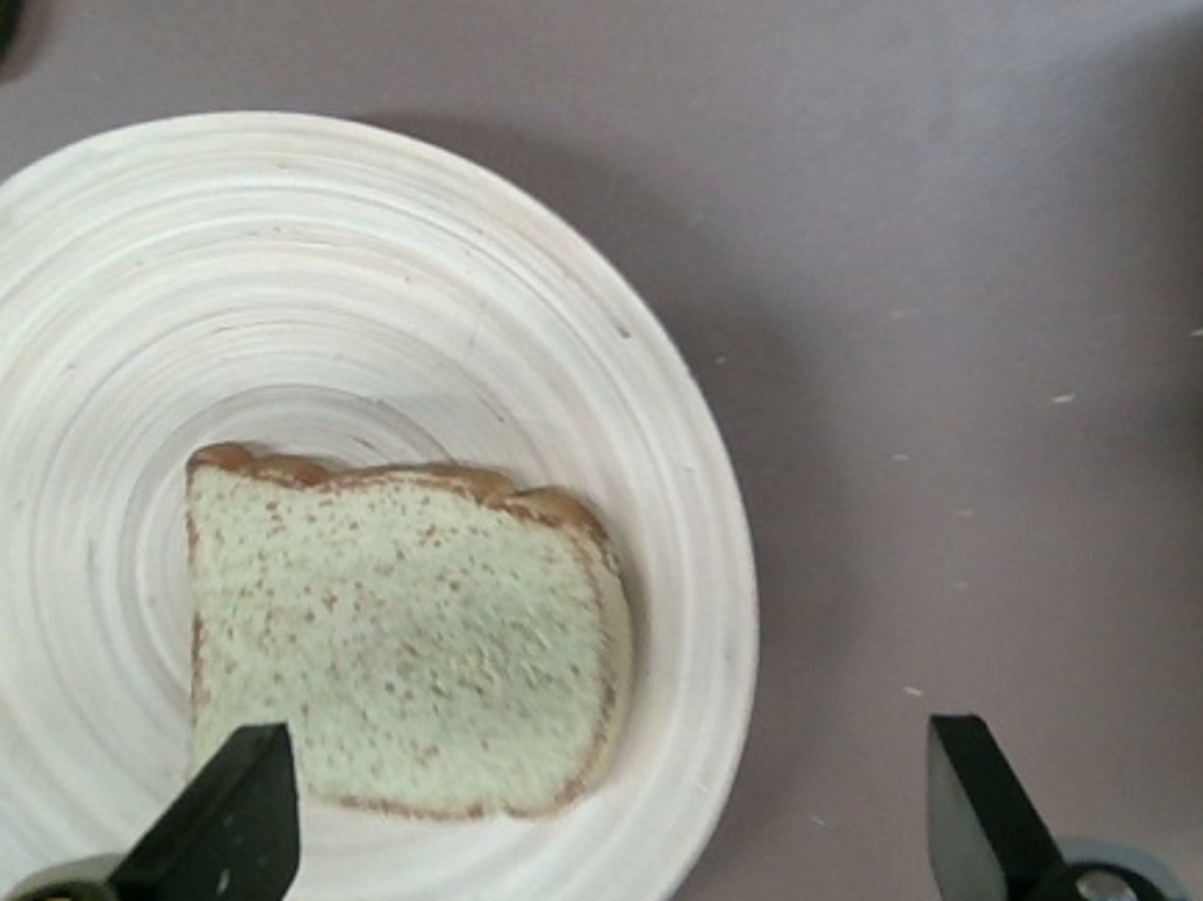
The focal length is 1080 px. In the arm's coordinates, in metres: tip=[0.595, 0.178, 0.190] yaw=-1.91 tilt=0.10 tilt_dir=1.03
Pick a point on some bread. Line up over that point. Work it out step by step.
Bread: at (428, 619)
Going straight down, the gripper lands at: (692, 500)
Gap right in the picture: about -0.084 m
Gap up in the picture: about -0.042 m
Picture right, in the arm's axes = (cos(yaw), sin(yaw)) = (cos(-1.91), sin(-1.91)) = (-0.333, -0.943)
Picture up, in the arm's axes = (-sin(yaw), cos(yaw)) = (0.943, -0.333)
Move = gap right * picture right + gap up * picture up = -0.084 * (-0.333, -0.943) + (-0.042) * (0.943, -0.333) = (-0.012, 0.093) m
Goal = tip + move = (0.595, 0.178) + (-0.012, 0.093) = (0.583, 0.271) m
Length of the move = sqrt((-0.012)^2 + 0.093^2) = 0.094 m
Lined up before moving (within 0.02 m)? 0.094 >= 0.02, so no
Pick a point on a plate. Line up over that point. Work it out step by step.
Plate: at (317, 286)
Going straight down, the gripper lands at: (692, 500)
Gap right in the picture: about -0.119 m
Gap up in the picture: about 0.063 m
Picture right, in the arm's axes = (cos(yaw), sin(yaw)) = (cos(-1.91), sin(-1.91)) = (-0.333, -0.943)
Picture up, in the arm's axes = (-sin(yaw), cos(yaw)) = (0.943, -0.333)
Move = gap right * picture right + gap up * picture up = -0.119 * (-0.333, -0.943) + 0.063 * (0.943, -0.333) = (0.099, 0.091) m
Goal = tip + move = (0.595, 0.178) + (0.099, 0.091) = (0.694, 0.269) m
Length of the move = sqrt(0.099^2 + 0.091^2) = 0.134 m
Lined up before moving (within 0.02 m)? 0.134 >= 0.02, so no
